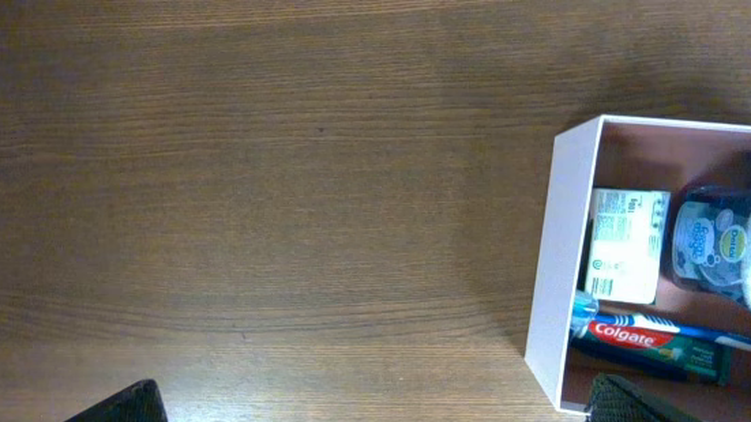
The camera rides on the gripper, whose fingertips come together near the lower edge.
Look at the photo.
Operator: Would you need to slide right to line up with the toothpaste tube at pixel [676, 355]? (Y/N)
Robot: Y
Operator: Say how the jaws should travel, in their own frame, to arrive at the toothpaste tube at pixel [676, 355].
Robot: right by 234mm; down by 161mm; forward by 206mm
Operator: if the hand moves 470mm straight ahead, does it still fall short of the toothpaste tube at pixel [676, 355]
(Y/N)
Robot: N
